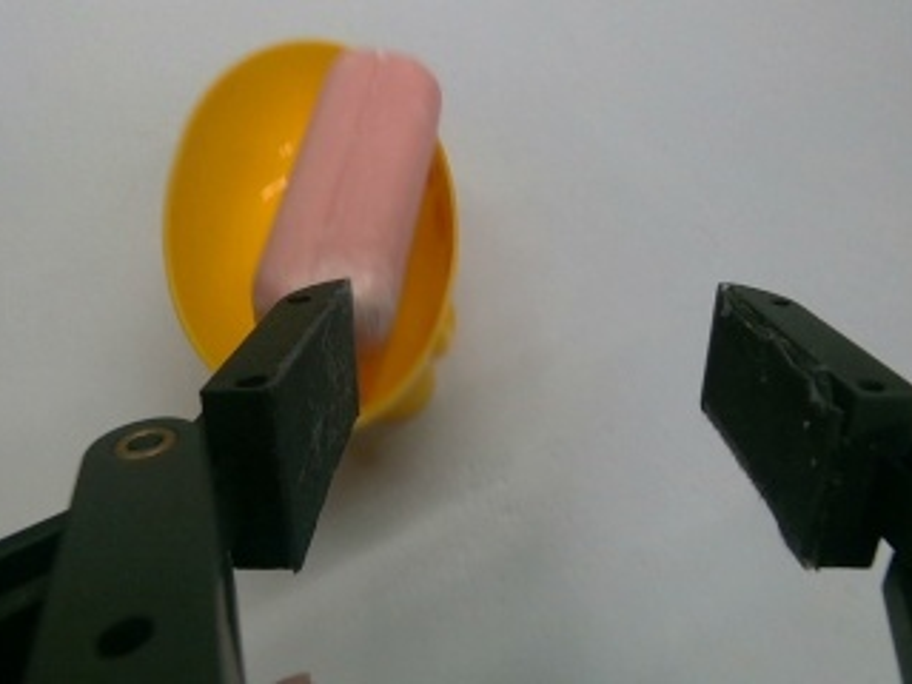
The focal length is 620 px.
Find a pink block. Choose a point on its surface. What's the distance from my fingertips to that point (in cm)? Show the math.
Where the fingertips would meet: at (520, 315), depth ≈ 10.8 cm
Pink block: at (354, 183), depth ≈ 14.4 cm
Ahead = object depth - fingertip depth = 14.4 - 10.8 = 3.6 cm
Right of the fingertips ≈ -3.7 cm
Down from the fingertips ≈ -3.2 cm
Total distance = √(ahead² + right² + down²) = √(3.6² + (-3.7)² + (-3.2)²) = 6.1 cm
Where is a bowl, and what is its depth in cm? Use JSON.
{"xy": [209, 215], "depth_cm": 17.2}
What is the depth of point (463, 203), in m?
0.23
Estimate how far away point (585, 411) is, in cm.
19.4
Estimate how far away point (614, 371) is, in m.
0.20
